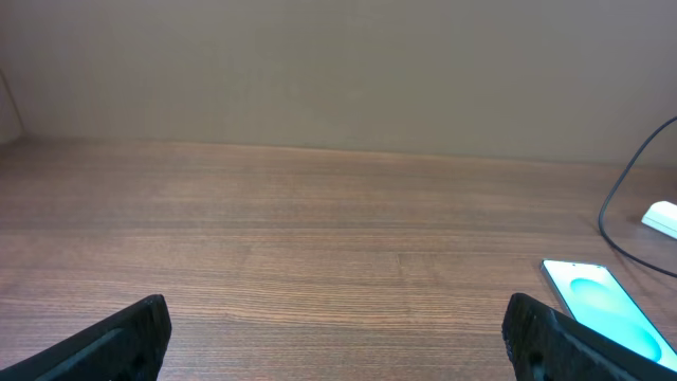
Need depth of the phone from the camera. Roughly is fine. Say it as you would aloud.
Thirty-three centimetres.
Looking at the gripper, is the phone off to its left or its right?
Right.
